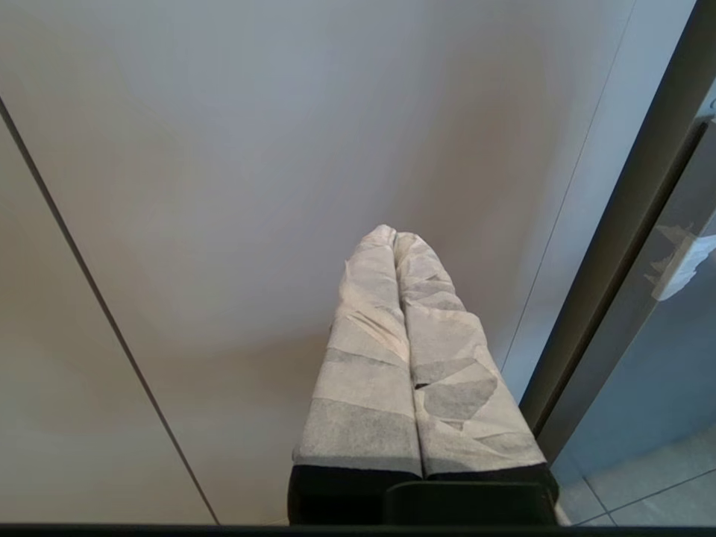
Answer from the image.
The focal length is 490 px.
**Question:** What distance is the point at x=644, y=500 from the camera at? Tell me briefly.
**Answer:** 967 mm or so.

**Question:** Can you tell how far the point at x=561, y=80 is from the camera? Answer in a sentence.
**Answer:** The point at x=561, y=80 sits about 414 mm away.

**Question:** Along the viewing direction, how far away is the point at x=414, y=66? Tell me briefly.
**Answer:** About 358 mm.

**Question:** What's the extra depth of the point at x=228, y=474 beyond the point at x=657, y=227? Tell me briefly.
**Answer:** 116 mm farther.

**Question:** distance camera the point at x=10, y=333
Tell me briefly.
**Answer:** Estimated at 393 mm.

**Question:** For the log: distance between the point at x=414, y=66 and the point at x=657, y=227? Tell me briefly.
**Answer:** About 365 mm.

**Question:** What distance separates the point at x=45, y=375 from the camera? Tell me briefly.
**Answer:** Around 437 mm.

